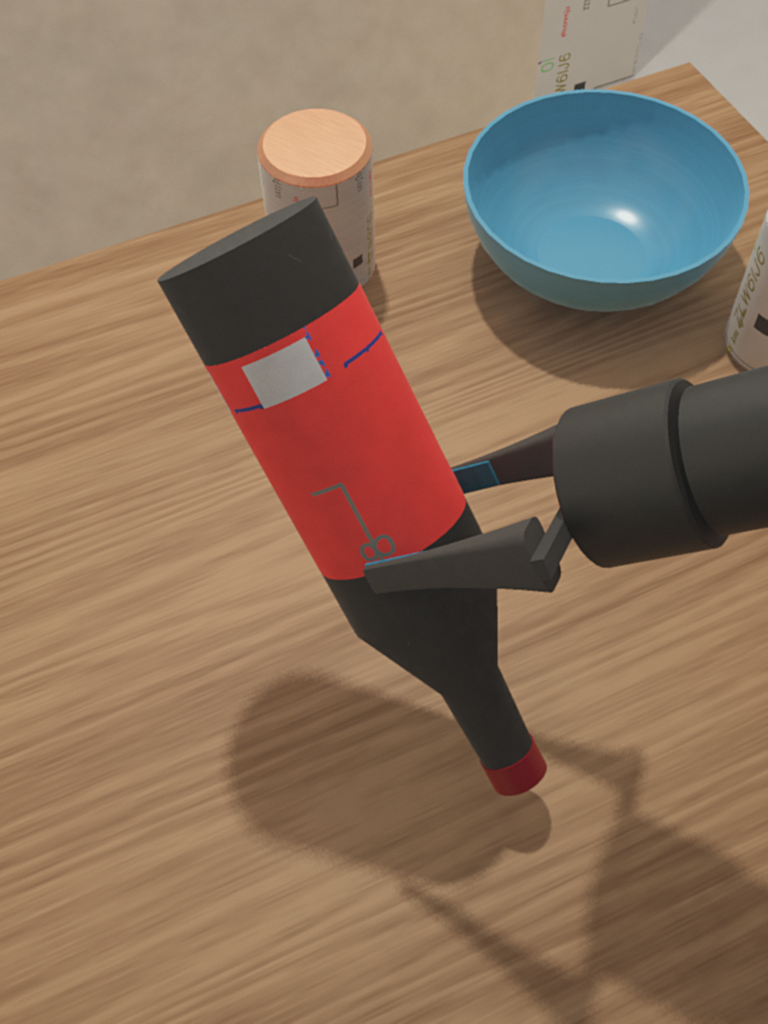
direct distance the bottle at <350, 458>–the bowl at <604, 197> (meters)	0.46
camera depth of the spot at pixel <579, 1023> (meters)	0.54
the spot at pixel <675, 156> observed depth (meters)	0.81
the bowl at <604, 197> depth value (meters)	0.84
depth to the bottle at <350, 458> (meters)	0.47
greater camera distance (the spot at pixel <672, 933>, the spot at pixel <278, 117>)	spot at pixel <278, 117>
